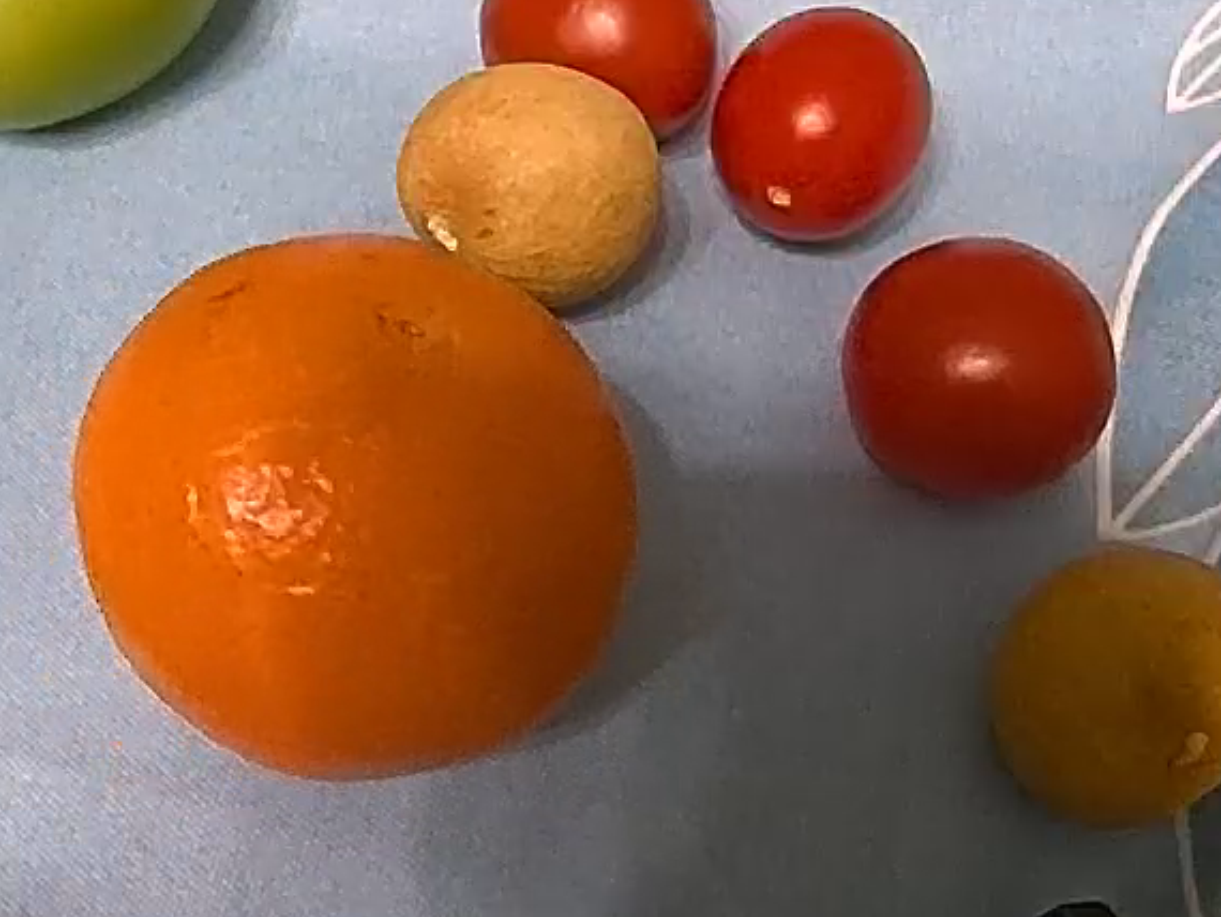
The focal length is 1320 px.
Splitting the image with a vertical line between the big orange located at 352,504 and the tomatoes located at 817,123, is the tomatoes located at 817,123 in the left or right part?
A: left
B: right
B
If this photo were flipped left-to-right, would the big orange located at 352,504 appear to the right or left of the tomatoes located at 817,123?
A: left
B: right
B
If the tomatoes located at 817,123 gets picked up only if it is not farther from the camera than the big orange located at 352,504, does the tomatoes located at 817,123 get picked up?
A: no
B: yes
A
